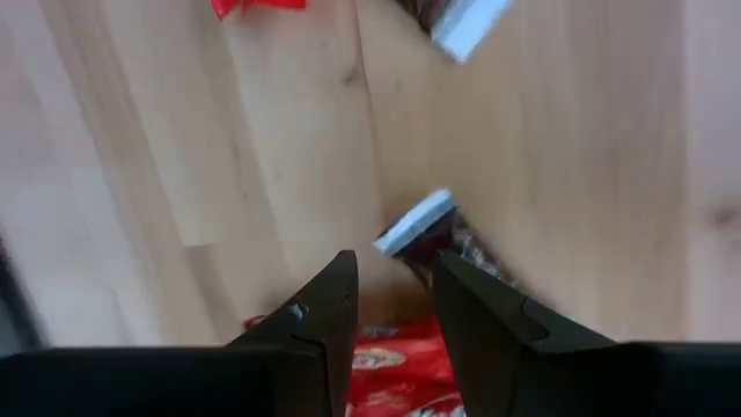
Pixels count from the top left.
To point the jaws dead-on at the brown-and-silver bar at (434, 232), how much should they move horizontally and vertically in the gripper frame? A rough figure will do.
Right 1 cm, up 1 cm.
